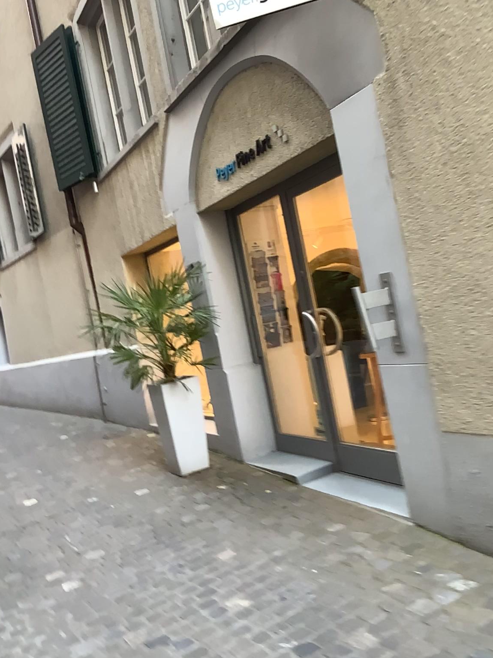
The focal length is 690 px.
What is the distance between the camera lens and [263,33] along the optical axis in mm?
4012

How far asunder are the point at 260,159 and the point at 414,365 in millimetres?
1739

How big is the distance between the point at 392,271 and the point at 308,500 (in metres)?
1.63

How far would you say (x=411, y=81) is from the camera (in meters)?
2.96

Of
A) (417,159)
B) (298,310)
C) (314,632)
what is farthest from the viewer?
(298,310)

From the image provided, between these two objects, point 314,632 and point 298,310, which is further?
point 298,310

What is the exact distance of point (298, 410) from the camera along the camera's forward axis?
5.00 metres

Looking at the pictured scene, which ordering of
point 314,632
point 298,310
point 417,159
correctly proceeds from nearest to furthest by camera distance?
1. point 314,632
2. point 417,159
3. point 298,310

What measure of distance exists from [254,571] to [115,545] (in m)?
1.04

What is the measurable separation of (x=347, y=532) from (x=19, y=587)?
1.73 metres

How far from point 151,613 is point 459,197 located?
2.23m

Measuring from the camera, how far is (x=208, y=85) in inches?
187

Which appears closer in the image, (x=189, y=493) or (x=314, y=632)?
(x=314, y=632)

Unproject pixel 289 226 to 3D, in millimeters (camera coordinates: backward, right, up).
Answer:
(-4605, 286, 686)

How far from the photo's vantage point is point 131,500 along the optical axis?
4.83 m

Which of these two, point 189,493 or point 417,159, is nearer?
point 417,159

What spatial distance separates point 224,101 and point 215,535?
2855mm

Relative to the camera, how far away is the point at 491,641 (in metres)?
2.44

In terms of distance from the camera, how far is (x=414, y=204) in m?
3.10

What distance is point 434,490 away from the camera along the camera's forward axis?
335cm

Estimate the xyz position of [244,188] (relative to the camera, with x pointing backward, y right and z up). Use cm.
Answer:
(-451, -2, 93)

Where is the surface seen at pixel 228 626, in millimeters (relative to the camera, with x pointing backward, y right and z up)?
(-2866, -75, -1203)

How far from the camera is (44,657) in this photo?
2901 millimetres
